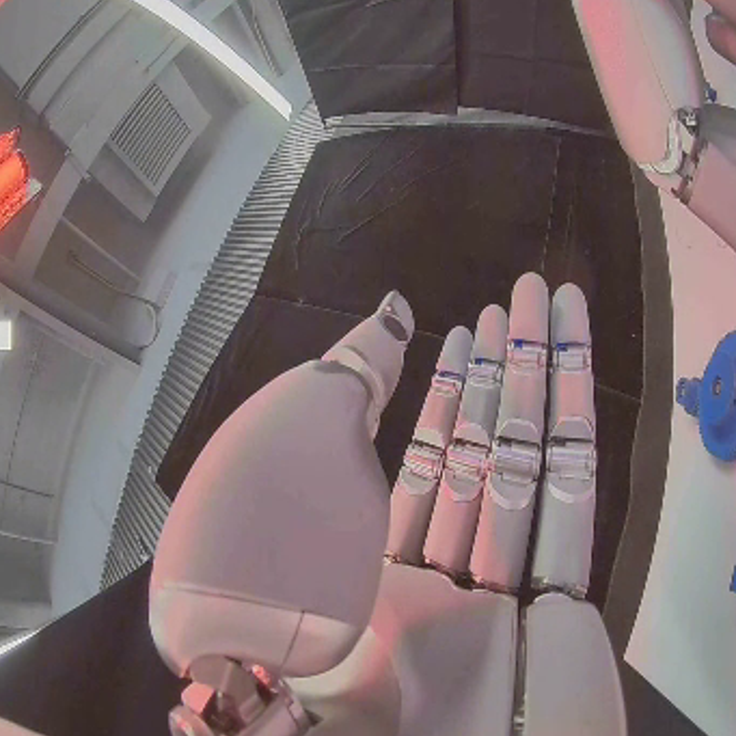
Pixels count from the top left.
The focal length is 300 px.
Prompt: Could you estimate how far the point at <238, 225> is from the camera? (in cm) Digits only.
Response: 151.1

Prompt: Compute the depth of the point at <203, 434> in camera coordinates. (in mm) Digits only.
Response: 1003

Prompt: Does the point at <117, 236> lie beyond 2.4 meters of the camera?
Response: no

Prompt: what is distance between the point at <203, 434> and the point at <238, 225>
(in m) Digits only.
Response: 1.000

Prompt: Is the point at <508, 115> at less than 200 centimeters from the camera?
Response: yes

